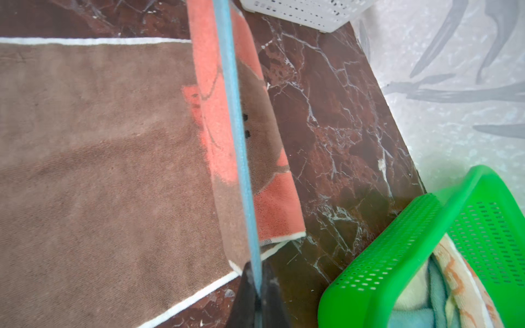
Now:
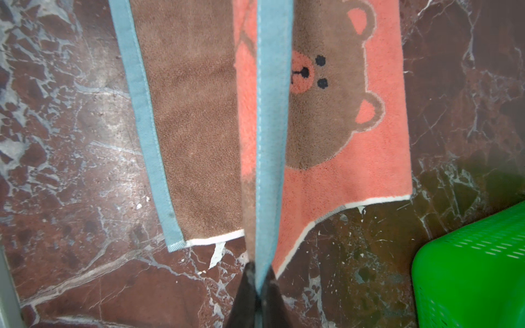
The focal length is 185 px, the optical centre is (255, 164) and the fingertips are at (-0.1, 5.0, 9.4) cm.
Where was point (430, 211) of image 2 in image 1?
[320, 255]
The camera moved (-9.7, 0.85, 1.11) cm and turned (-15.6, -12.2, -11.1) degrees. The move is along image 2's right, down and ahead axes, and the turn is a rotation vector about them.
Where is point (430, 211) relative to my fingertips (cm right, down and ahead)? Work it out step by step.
In image 1: (320, 255)
Lens distortion: small
Without the rotation = (320, 255) rotated by (15.6, 12.2, 11.1) degrees = (344, 218)
Disparity in x = 344 - 430 = -86 px
Pixels from centre = 344 - 255 = 89 px
Depth = (focal length * move right - pixels from centre * move ahead) / disparity = (185 * (-9.7) - 89 * 1.11) / (-86) = (-1794.5 - 98.79) / (-86) = -1893.29 / (-86) = 22.0 cm
Right of the camera ~ 20.8 cm
Down from the camera ~ 5.2 cm
From the fingertips = (right, down, depth) - fingertips = (20.8, 5.2, 22.0) - (-0.1, 5.0, 9.4) = (20.9, 0.2, 12.6) cm
Between the fingers? no
